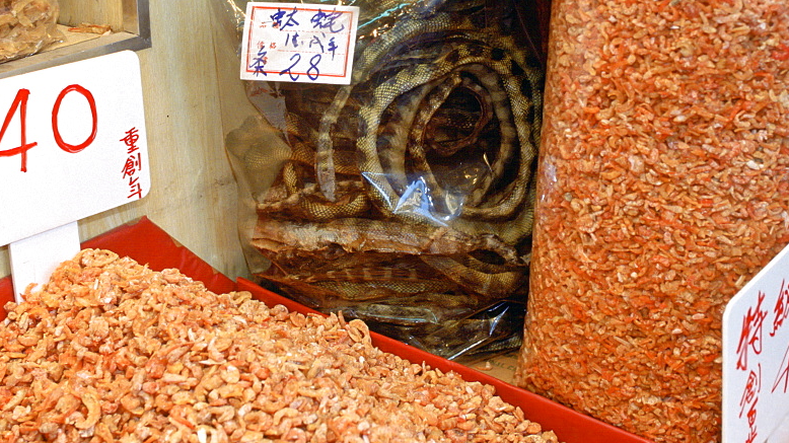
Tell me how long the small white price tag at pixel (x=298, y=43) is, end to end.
I'd put the small white price tag at pixel (x=298, y=43) at 3.4 inches.
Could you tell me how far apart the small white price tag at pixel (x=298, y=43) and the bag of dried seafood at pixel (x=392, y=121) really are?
3.7 inches or so.
